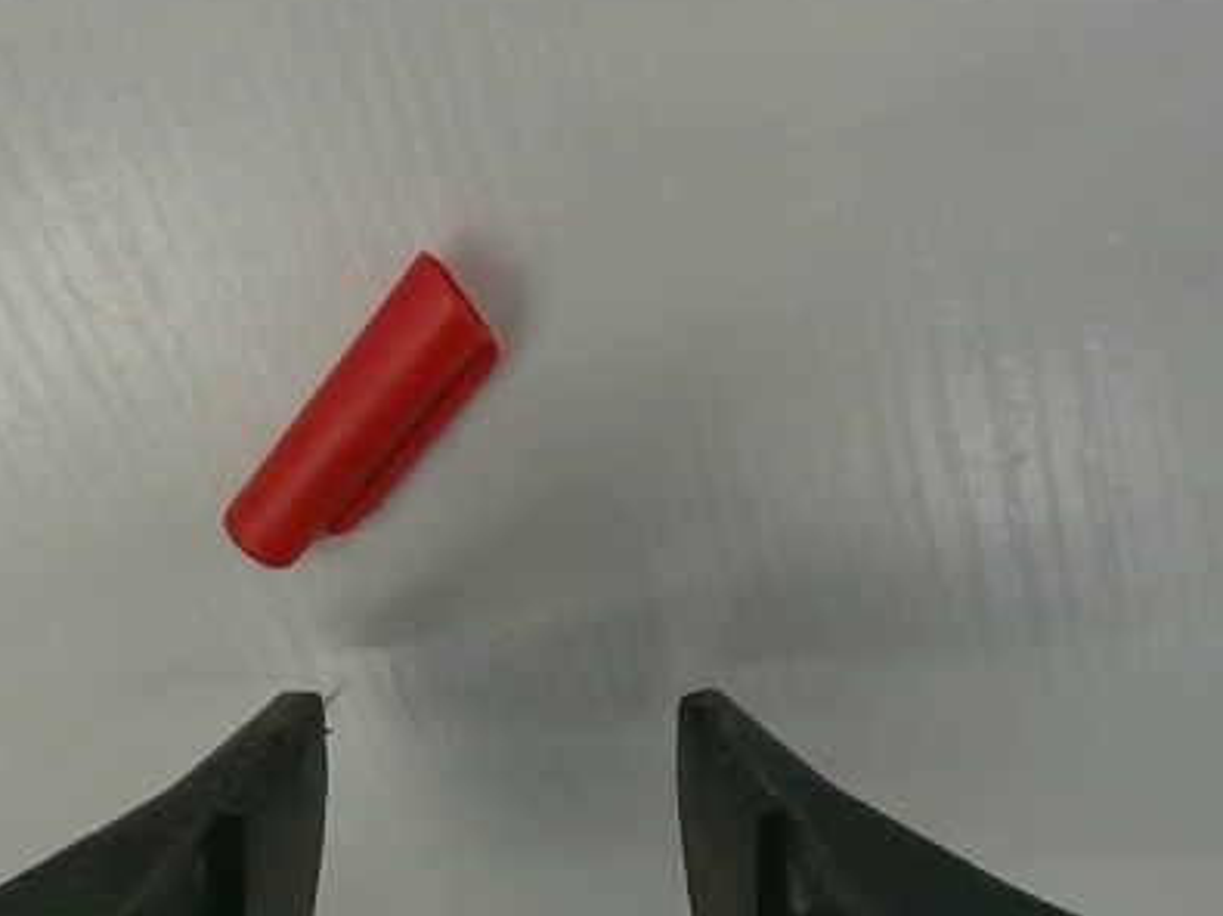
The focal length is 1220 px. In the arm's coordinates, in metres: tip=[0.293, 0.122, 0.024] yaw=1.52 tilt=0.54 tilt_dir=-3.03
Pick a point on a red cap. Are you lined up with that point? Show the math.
Red cap: at (416, 363)
Spot straight below the gripper: (508, 679)
Error right in the image ≈ -0.009 m
Error up in the image ≈ 0.043 m
Image right, in the arm's axes = (cos(yaw), sin(yaw)) = (cos(1.52), sin(1.52)) = (0.051, 0.999)
Image up, in the arm's axes = (-sin(yaw), cos(yaw)) = (-0.999, 0.051)
Move = error right × image right + error up × image up = -0.009 × (0.051, 0.999) + 0.043 × (-0.999, 0.051) = (-0.043, -0.007) m
New position = tip + move = (0.293, 0.122) + (-0.043, -0.007) = (0.250, 0.115) m
Distance to move = √((-0.043)² + (-0.007)²) = 0.044 m
Lined up (within 0.02 m)? 0.044 ≥ 0.02, so no
